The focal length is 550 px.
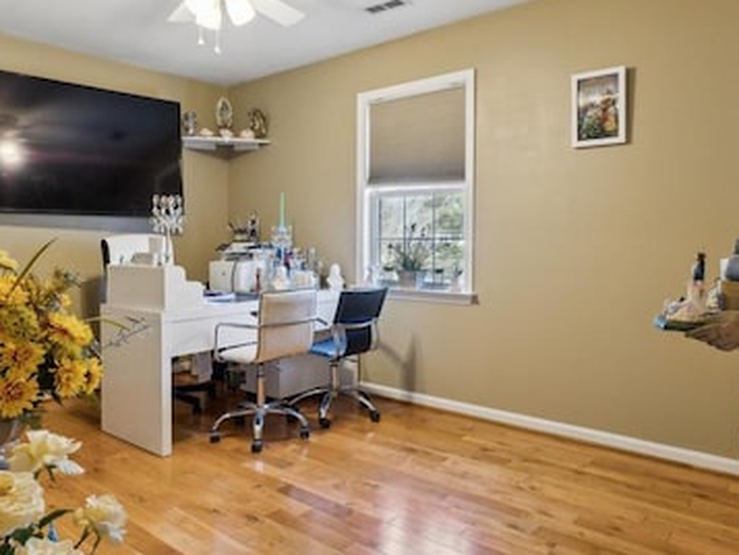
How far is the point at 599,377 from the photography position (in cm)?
313

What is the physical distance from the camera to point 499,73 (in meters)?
3.40

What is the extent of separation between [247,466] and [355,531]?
0.84 m

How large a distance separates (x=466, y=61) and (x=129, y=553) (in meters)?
3.21

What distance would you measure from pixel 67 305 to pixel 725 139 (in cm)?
292

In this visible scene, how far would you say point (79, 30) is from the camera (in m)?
3.61

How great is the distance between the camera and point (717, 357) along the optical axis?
2.76 m

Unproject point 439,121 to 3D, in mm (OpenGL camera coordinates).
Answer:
(483, 1087, -3740)

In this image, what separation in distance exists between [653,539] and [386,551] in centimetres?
103

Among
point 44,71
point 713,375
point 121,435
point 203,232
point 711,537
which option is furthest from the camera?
point 203,232

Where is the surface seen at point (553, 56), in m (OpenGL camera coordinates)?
(1.08, 1.30, -3.17)

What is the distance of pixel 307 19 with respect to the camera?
348 centimetres

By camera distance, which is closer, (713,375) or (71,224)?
(713,375)

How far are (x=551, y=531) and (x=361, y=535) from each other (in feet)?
2.49

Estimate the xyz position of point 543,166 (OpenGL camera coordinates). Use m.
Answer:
(1.04, 0.67, -3.27)

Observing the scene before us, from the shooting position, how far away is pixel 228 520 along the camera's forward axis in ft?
7.72

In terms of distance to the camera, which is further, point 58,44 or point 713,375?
point 58,44

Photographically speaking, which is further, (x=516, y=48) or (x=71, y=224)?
(x=71, y=224)

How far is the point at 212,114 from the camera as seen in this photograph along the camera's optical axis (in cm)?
491

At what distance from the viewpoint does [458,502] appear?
2.54 metres

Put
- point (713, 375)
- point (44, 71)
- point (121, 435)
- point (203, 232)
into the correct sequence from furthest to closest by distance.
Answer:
point (203, 232), point (44, 71), point (121, 435), point (713, 375)

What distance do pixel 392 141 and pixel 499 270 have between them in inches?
49.4

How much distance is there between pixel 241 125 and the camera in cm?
492
